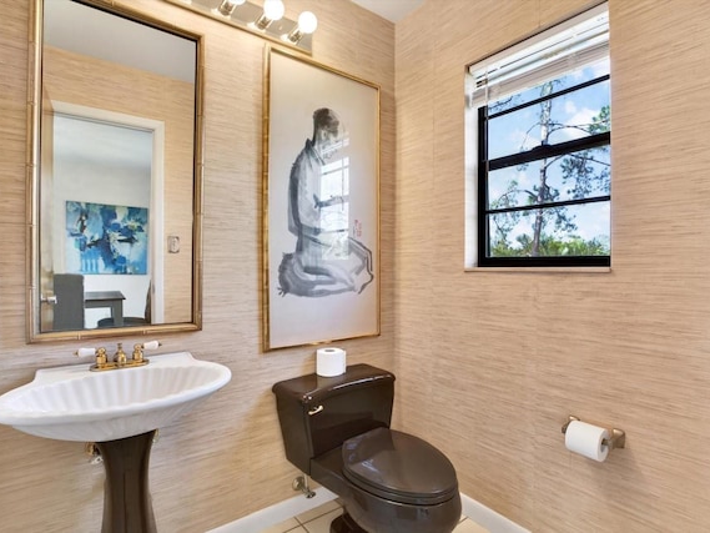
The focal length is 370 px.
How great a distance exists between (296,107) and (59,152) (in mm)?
942

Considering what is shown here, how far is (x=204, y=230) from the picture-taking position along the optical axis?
5.16 feet

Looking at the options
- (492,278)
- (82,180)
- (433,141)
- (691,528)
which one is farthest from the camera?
(433,141)

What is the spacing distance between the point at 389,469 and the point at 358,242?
109 cm

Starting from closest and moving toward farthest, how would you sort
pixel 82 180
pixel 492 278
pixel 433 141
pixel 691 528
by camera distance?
pixel 691 528, pixel 82 180, pixel 492 278, pixel 433 141

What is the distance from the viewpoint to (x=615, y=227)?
1257mm

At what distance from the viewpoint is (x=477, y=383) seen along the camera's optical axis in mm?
1704

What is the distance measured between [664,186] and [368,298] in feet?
4.42

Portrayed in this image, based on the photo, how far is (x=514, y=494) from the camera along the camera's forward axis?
1554mm

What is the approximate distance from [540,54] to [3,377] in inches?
89.5

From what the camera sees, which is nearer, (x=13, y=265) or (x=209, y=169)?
(x=13, y=265)

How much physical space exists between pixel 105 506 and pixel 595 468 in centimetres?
166

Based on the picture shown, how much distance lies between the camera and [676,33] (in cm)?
112

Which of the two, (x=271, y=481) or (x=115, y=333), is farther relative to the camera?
(x=271, y=481)

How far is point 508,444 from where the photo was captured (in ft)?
5.17

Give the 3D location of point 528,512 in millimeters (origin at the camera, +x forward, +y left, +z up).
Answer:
(1506, -719, -1015)

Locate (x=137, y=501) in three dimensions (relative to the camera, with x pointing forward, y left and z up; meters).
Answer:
(1.24, 0.70, -0.76)

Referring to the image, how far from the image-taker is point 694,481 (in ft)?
3.55

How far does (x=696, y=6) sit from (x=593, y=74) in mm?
382

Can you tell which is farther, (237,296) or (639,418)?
(237,296)

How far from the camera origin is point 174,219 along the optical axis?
60.7 inches

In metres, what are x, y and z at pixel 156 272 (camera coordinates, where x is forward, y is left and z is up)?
(1.52, 0.78, -0.02)

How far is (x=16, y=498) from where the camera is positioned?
1268 millimetres
